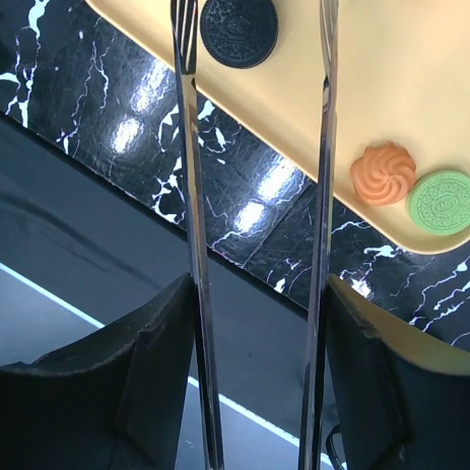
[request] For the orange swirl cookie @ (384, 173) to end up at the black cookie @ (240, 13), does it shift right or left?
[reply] left
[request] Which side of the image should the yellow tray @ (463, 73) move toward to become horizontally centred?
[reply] left
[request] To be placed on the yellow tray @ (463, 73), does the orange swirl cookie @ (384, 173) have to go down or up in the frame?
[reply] up
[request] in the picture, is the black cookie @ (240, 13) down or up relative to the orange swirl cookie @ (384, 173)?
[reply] up
